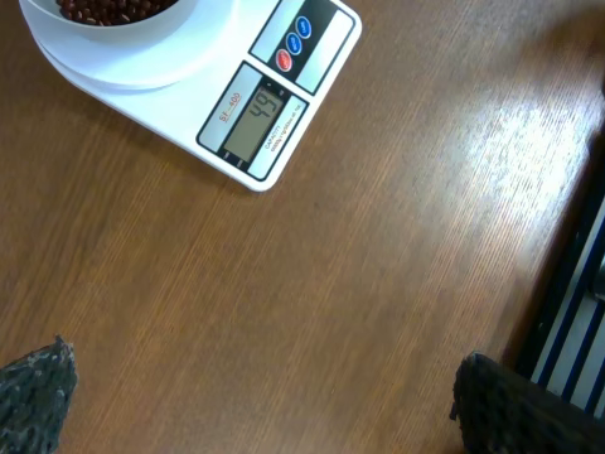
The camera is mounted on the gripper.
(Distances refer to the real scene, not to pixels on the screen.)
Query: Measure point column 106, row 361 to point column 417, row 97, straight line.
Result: Estimated: 11.9 inches.
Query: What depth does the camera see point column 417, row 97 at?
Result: Its depth is about 12.8 inches.
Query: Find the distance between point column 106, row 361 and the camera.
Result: Estimated at 10.9 inches.
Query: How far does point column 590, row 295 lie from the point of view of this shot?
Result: Roughly 12.5 inches from the viewpoint.
